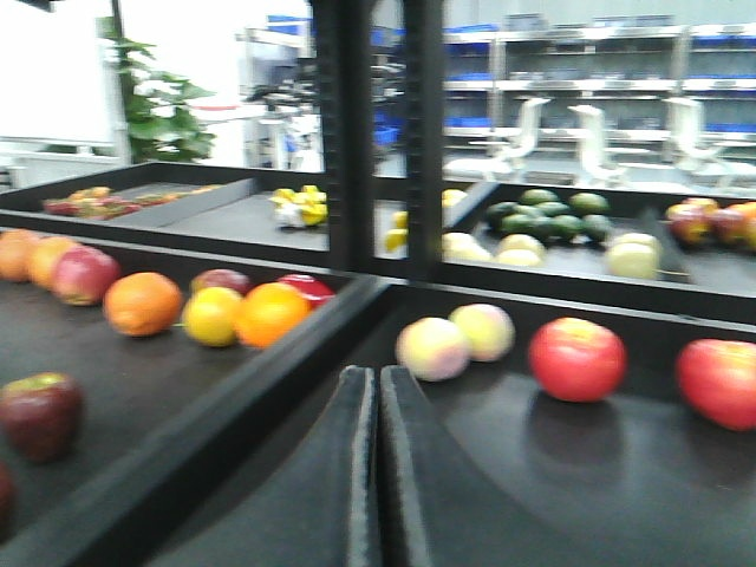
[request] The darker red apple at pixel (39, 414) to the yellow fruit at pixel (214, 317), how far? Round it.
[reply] 26 cm
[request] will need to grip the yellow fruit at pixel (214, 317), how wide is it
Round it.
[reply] 7 cm
